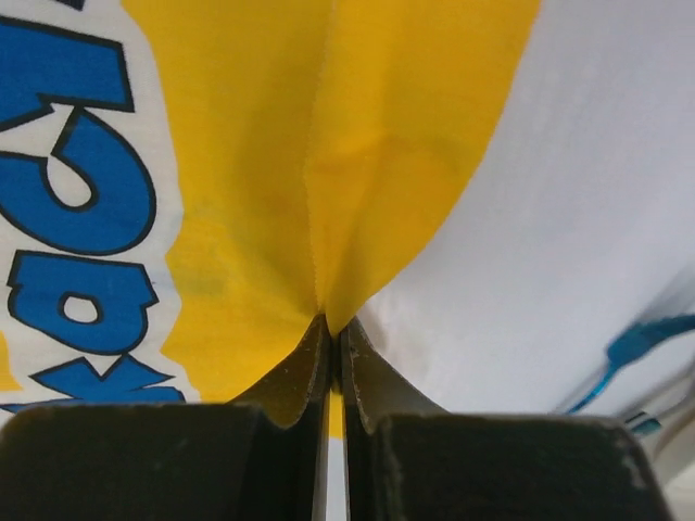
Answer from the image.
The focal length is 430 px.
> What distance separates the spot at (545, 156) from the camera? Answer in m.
About 0.127 metres
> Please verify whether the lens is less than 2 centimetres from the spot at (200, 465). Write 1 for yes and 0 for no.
0
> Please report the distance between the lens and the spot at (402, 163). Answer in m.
About 0.125 metres
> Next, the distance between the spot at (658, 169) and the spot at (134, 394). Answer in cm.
About 20.7 centimetres
